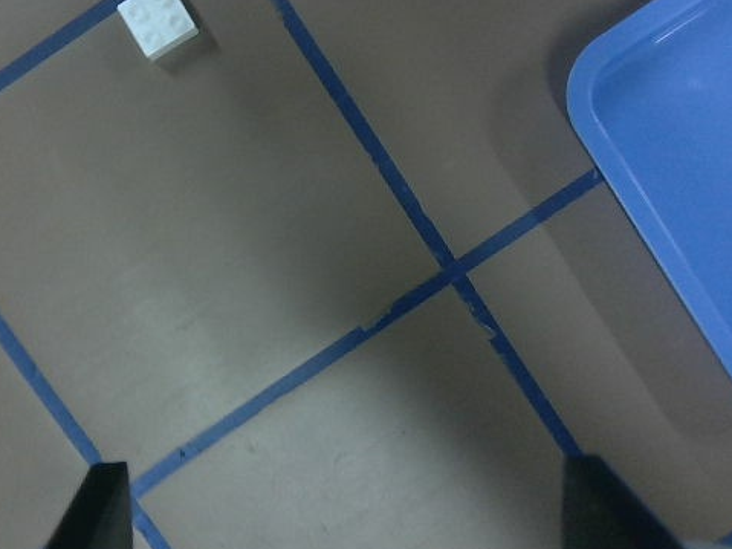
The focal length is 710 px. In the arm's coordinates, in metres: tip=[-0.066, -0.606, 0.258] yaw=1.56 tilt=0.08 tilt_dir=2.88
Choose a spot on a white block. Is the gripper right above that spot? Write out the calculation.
White block: pixel (155, 14)
Going straight down, the gripper lands at: (303, 300)
Gap right in the picture ≈ -0.078 m
Gap up in the picture ≈ 0.161 m
Picture right, in the arm's axes = (cos(yaw), sin(yaw)) = (cos(1.56), sin(1.56)) = (0.011, 1.000)
Picture up, in the arm's axes = (-sin(yaw), cos(yaw)) = (-1.000, 0.011)
Move = gap right × picture right + gap up × picture up = -0.078 × (0.011, 1.000) + 0.161 × (-1.000, 0.011) = (-0.162, -0.076) m
New position = tip + move = (-0.066, -0.606) + (-0.162, -0.076) = (-0.228, -0.682) m
Length of the move = √((-0.162)² + (-0.076)²) = 0.179 m
Lined up (within 0.02 m)? 0.179 ≥ 0.02, so no
